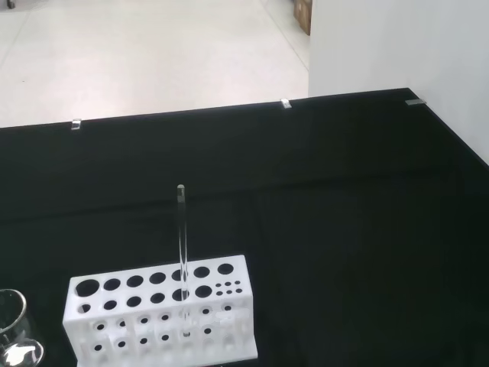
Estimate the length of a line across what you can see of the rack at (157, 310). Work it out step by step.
Physical size: about 22.8 cm
Opposite edges: (62, 320), (253, 305)
Size in pixels = sqrt((253 - 62)^2 + (320 - 305)^2) = 192 px
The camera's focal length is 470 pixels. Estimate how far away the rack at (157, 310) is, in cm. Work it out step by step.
Depth = focal length * physical size / size in pixels = 470 * 22.8 / 192 = 55.8 cm
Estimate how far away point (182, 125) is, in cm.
107.9
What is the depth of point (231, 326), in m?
0.613
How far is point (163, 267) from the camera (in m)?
0.619
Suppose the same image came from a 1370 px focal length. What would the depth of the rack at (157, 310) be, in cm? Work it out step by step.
Depth = focal length * physical size / size in pixels = 1370 * 22.8 / 192 = 162.7 cm
